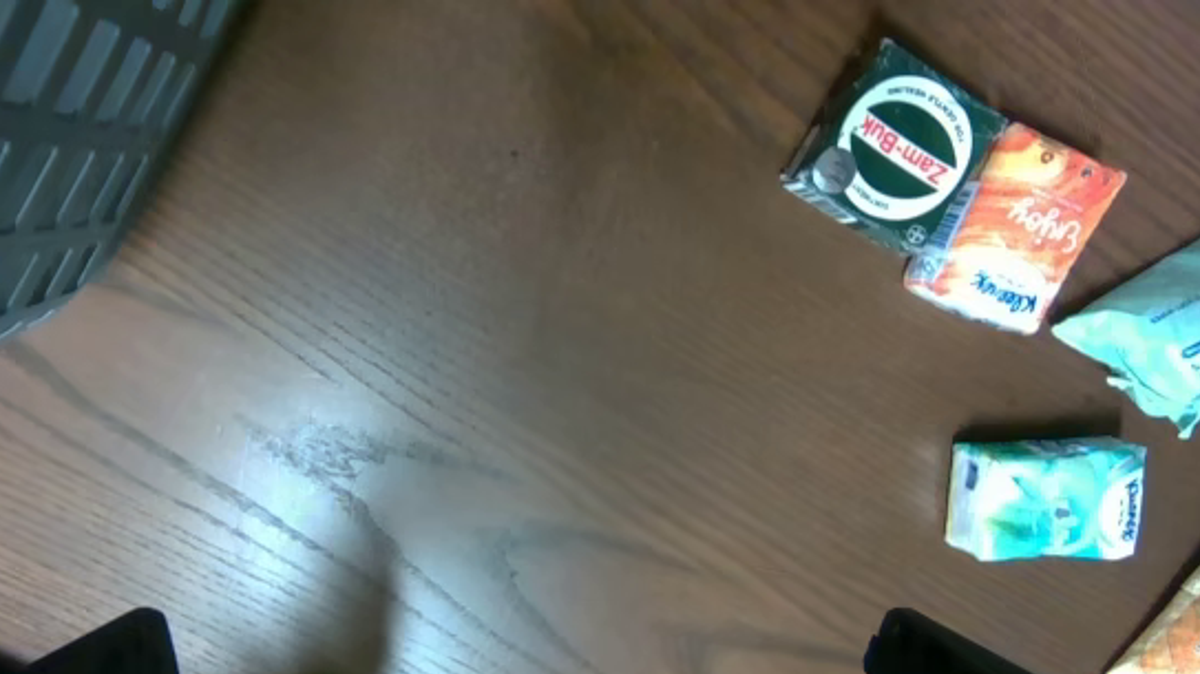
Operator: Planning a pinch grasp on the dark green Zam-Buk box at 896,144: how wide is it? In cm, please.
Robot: Just about 6.6 cm.
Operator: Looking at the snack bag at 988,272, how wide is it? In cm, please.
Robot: roughly 5.4 cm
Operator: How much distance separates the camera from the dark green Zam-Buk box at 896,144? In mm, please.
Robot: About 286 mm.
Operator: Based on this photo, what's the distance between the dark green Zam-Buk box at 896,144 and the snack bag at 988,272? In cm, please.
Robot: 6.6 cm or so.
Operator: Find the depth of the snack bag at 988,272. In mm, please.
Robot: Somewhere near 294 mm.
